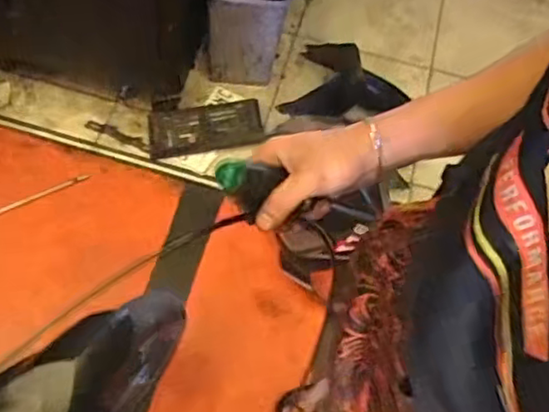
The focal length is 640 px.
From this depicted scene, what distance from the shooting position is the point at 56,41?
170.4 centimetres

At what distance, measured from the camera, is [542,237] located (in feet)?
0.964

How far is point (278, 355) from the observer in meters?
1.492

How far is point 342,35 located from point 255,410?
45.79 inches

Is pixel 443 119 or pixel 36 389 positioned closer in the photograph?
pixel 443 119

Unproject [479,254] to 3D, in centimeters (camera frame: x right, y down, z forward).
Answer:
(10.3, 2.4, 33.2)

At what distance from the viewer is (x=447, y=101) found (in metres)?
0.541

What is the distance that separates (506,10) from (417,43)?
1.109 feet

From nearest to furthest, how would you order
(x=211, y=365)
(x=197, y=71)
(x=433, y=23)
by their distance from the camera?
(x=211, y=365)
(x=197, y=71)
(x=433, y=23)

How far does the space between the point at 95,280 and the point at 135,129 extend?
406mm

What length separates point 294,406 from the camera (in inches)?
53.48

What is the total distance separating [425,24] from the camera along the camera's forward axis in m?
2.115

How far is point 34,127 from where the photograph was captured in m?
1.660

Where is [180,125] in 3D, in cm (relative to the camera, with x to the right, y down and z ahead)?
(-25.2, -21.6, 169.8)

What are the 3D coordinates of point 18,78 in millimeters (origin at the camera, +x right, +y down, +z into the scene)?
(-707, -352, 1709)

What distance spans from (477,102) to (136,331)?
2.200 feet

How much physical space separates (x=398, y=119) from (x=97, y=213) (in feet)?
3.946

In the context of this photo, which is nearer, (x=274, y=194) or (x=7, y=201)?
(x=274, y=194)

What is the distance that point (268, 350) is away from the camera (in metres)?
1.489

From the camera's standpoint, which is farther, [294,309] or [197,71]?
[197,71]

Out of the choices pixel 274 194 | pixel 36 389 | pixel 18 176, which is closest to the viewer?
pixel 274 194

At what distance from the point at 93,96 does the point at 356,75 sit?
2.363 feet

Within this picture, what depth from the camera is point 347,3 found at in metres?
2.026
